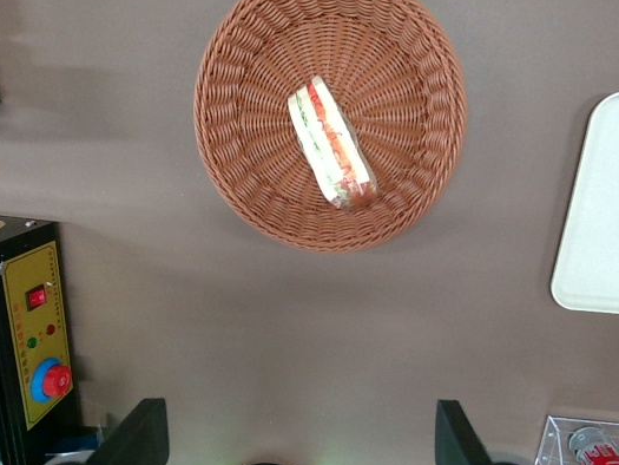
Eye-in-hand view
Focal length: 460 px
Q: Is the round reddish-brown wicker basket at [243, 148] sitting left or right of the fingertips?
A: Looks like left.
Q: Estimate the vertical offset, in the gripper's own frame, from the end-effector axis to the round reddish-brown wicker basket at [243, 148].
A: Move the gripper 120 mm up.
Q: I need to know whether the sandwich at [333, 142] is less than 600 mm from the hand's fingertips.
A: Yes.
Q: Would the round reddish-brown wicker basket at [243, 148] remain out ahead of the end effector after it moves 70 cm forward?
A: No.
